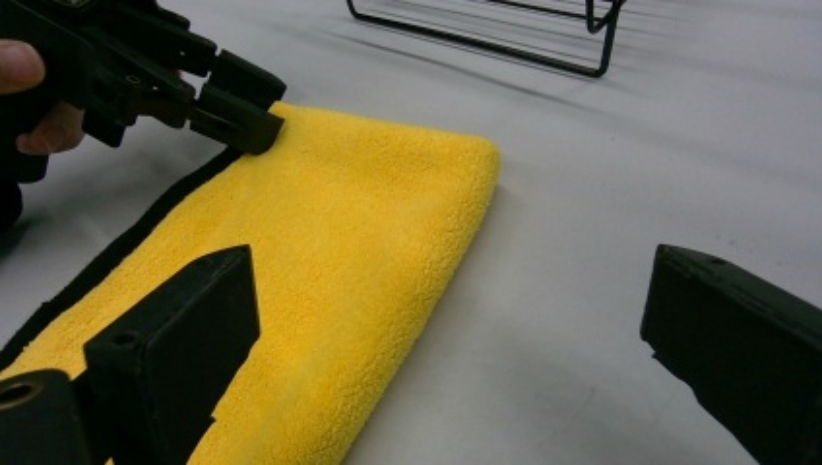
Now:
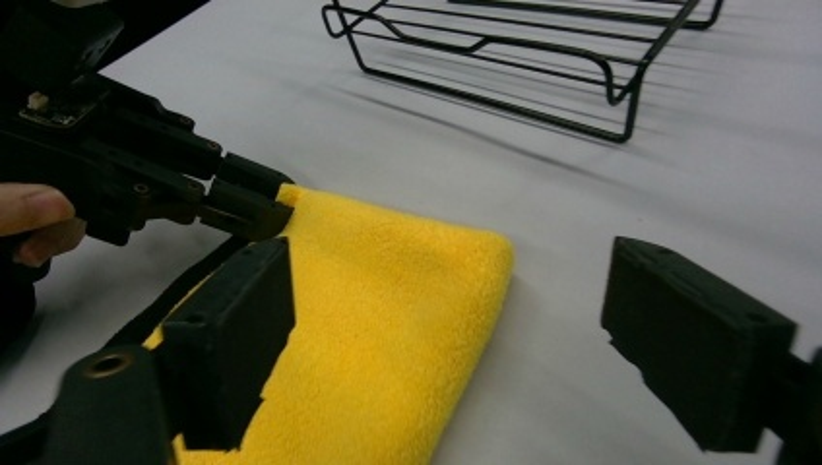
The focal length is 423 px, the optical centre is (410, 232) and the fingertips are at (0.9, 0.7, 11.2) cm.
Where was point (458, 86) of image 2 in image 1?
[445, 29]
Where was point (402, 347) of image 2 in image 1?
[399, 231]
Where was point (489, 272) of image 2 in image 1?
[479, 169]
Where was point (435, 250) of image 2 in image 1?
[429, 151]
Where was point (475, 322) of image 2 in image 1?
[467, 210]
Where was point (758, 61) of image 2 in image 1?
[720, 11]
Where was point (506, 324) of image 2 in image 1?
[492, 218]
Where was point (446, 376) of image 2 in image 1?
[439, 254]
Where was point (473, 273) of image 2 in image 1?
[464, 169]
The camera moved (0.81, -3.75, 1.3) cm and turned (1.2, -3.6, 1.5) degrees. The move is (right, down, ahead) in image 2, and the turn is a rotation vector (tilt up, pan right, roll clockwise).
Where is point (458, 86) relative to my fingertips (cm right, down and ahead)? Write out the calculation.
In image 1: (445, 29)
Lens distortion: small
Without the rotation = (445, 29) rotated by (-1.2, 3.6, -1.5) degrees = (466, 37)
Parallax in y = 37 - 86 = -49 px
Pixels from centre = 37 - 232 = -195 px
Depth = (focal length * move down - pixels from centre * move ahead) / parallax = (423 * (-3.75) - (-195) * 1.3) / (-49) = (-1586.25 - (-253.5)) / (-49) = -1332.75 / (-49) = 27.2 cm
Right of the camera = (x - centre x) * depth / focal length = (458 - 410) * 27.2 / 423 = 3.1 cm
Down from the camera = (y - centre y) * depth / focal length = (86 - 232) * 27.2 / 423 = -9.4 cm
From the fingertips = (right, down, depth) - fingertips = (3.1, -9.4, 27.2) - (0.9, 0.7, 11.2) = (2.2, -10.1, 16.0) cm
Is that point where the fingertips would close? no
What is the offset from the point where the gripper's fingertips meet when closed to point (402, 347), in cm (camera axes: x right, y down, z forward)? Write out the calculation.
In image 1: (399, 231)
Lens distortion: small
Without the rotation = (399, 231) rotated by (-1.2, 3.6, -1.5) degrees = (426, 240)
Parallax in y = 240 - 347 = -107 px
Pixels from centre = 240 - 232 = 8 px
Depth = (focal length * move down - pixels from centre * move ahead) / parallax = (423 * (-3.75) - 8 * 1.3) / (-107) = (-1586.25 - 10.4) / (-107) = -1596.65 / (-107) = 14.9 cm
Right of the camera = (x - centre x) * depth / focal length = (402 - 410) * 14.9 / 423 = -0.3 cm
Down from the camera = (y - centre y) * depth / focal length = (347 - 232) * 14.9 / 423 = 4.1 cm
From the fingertips = (right, down, depth) - fingertips = (-0.3, 4.1, 14.9) - (0.9, 0.7, 11.2) = (-1.2, 3.4, 3.7) cm
Is that point where the fingertips would close? no
